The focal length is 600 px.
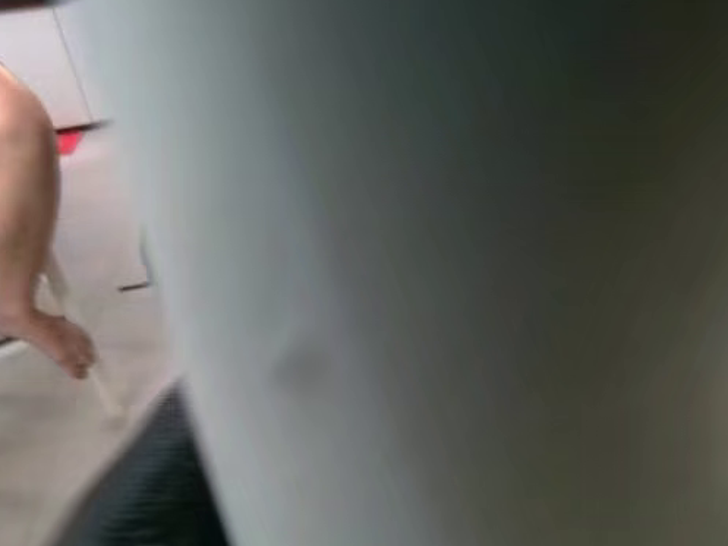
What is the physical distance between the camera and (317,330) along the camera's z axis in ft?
0.187

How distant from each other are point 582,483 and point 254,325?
0.115 ft

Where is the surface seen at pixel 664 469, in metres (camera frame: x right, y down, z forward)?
(0.028, 0.018, 0.054)

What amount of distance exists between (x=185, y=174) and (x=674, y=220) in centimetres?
4.5

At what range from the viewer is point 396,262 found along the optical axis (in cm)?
5.3

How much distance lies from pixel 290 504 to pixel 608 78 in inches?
2.02

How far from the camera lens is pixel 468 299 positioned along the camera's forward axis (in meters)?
0.052

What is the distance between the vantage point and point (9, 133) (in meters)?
0.861

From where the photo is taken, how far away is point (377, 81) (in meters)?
0.050

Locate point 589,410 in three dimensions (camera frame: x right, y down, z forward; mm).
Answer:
(20, 12, 52)

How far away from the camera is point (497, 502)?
0.056 meters

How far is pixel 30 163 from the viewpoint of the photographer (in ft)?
2.899

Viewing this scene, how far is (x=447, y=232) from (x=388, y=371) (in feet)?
0.047

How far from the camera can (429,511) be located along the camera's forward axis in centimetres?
5.8

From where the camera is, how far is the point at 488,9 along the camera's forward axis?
0.046 meters

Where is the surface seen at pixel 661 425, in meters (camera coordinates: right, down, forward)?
(0.027, 0.014, 0.052)

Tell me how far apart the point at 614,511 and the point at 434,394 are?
21 mm
